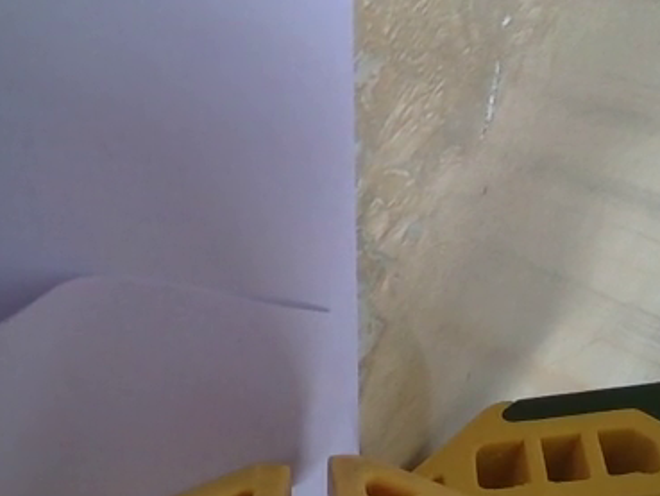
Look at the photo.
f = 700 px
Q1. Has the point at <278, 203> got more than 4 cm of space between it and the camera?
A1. Yes.

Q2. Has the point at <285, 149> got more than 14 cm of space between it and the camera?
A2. No.

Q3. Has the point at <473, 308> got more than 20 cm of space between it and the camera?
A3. No.

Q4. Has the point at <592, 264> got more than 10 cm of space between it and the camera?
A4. Yes.

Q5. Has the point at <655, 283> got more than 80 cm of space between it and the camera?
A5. No.

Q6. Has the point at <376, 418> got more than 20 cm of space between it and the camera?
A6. No.

